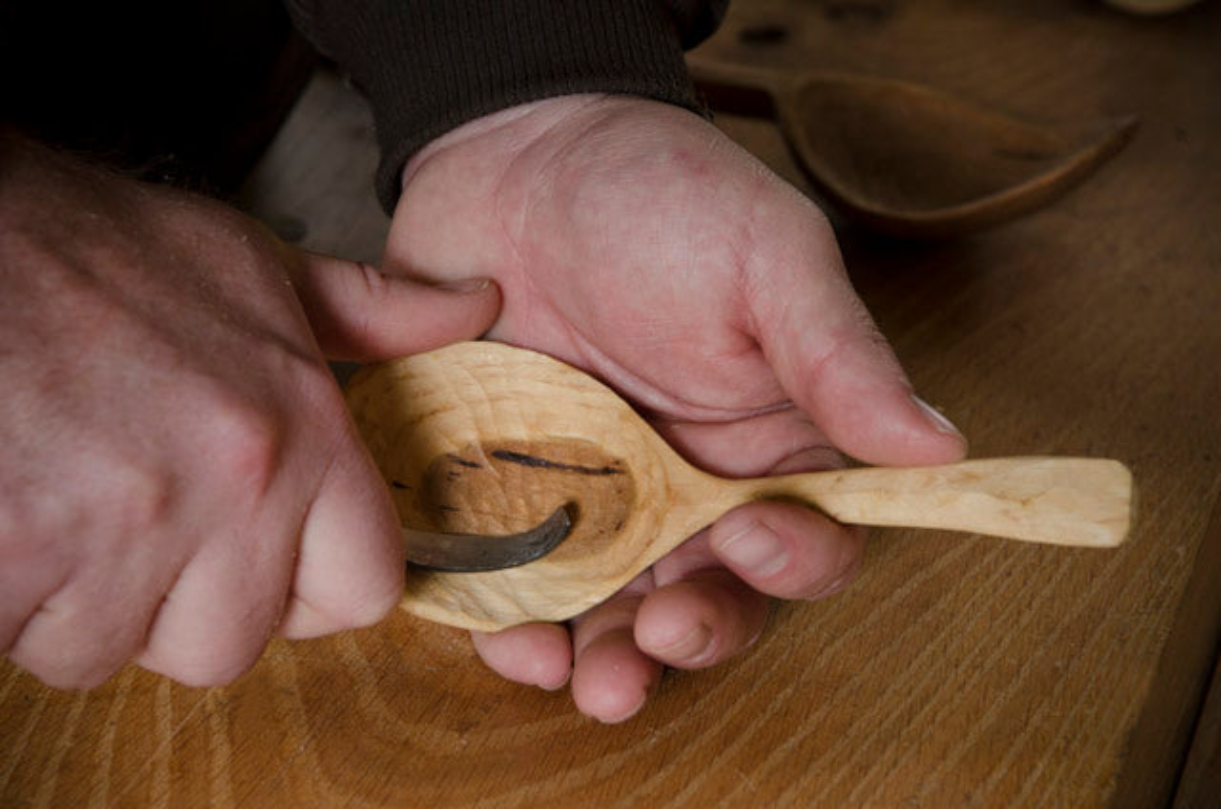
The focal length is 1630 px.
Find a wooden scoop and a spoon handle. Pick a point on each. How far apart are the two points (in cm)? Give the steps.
Wooden scoop: pixel (640, 485), depth ≈ 36.2 cm
Spoon handle: pixel (972, 497), depth ≈ 31.0 cm
Difference across the image ≈ 6.2 cm
Depth difference = 36.2 - 31.0 = 5.2 cm
Straight-line distance = √(difference across the image² + depth difference²) = √(6.2² + 5.2²) = 8.1 cm
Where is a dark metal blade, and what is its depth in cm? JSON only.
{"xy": [485, 546], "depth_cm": 35.9}
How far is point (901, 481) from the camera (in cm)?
32.0
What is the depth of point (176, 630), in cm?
31.6
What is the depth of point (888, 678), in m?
0.340
